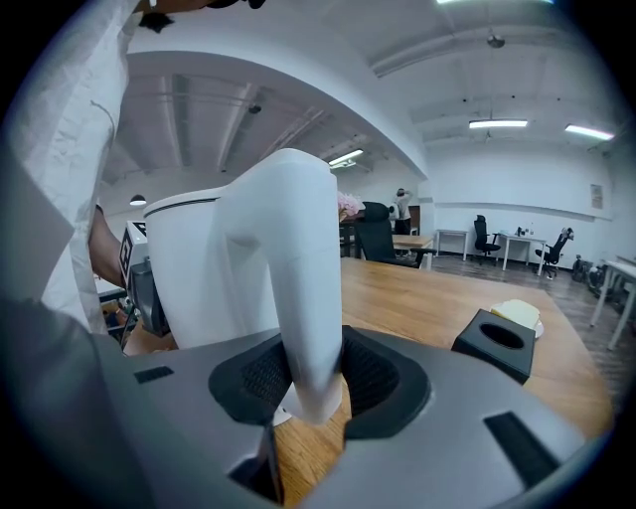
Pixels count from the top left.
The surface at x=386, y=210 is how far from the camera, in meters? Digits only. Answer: 1.29
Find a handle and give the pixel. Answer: x=303, y=297
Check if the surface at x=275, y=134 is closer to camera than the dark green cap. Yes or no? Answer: not found
